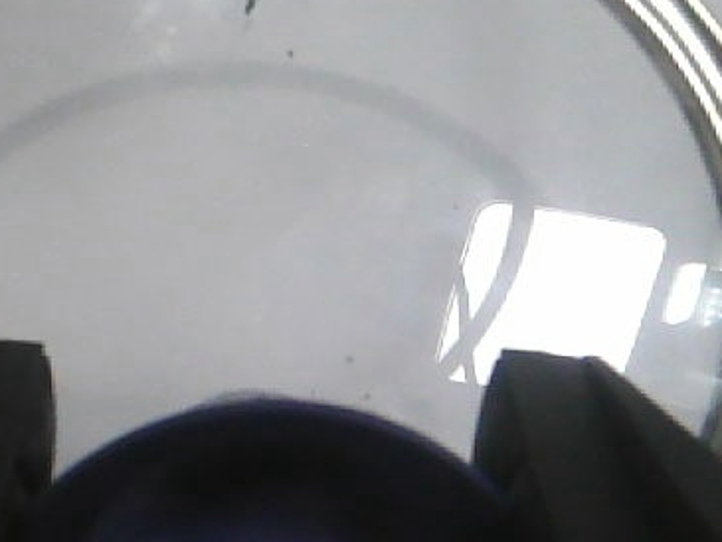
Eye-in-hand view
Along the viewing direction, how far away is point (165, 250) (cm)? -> 21.0 cm
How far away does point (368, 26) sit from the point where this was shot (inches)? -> 7.9 in
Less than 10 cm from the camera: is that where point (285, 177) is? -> No
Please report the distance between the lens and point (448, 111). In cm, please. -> 20.9 cm
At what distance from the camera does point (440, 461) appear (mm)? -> 100 mm
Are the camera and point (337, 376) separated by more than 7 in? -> Yes
